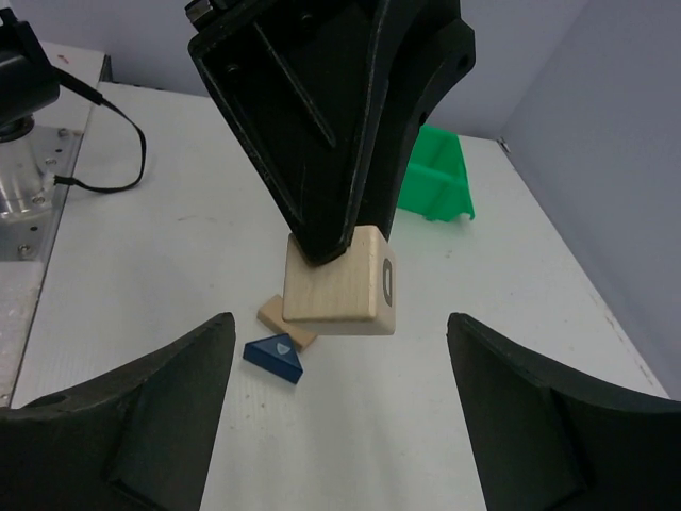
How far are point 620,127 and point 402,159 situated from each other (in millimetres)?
634

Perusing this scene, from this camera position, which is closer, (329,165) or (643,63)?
(329,165)

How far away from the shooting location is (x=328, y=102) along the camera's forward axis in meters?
0.14

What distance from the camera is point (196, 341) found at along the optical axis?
0.366ft

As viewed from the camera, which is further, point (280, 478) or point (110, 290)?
point (110, 290)

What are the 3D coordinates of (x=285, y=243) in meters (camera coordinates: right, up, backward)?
(-0.076, 0.023, -0.502)

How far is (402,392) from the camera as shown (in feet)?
1.38

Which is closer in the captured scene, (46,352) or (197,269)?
(46,352)

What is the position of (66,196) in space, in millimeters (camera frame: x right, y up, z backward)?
(-310, 72, -454)

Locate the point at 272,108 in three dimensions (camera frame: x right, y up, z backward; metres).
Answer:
(-0.026, 0.054, -0.145)

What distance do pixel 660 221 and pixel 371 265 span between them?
62.8cm

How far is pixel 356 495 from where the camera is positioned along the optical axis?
34.3 cm

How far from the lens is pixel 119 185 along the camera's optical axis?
19.12 inches

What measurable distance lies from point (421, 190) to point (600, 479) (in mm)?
543

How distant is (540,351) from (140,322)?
452mm

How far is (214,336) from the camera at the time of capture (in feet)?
0.40

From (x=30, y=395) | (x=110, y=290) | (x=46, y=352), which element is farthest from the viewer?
(x=110, y=290)

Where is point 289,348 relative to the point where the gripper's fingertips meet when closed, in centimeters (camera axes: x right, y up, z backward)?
(-5.3, -6.1, -23.3)

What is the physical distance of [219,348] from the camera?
0.13 meters

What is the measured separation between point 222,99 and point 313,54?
0.04 metres

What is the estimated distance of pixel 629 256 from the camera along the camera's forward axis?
621 millimetres

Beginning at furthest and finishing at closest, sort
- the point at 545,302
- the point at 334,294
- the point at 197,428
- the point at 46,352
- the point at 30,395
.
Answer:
the point at 545,302 > the point at 46,352 > the point at 30,395 > the point at 334,294 > the point at 197,428

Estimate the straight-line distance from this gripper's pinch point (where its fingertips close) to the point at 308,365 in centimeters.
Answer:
27.3

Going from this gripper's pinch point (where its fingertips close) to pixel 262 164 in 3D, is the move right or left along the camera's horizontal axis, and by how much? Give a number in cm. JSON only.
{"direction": "left", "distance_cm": 2.8}

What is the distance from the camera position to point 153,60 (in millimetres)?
661

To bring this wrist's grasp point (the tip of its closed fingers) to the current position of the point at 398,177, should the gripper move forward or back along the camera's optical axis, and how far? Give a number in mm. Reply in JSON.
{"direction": "forward", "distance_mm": 24}

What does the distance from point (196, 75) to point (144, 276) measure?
42.5cm
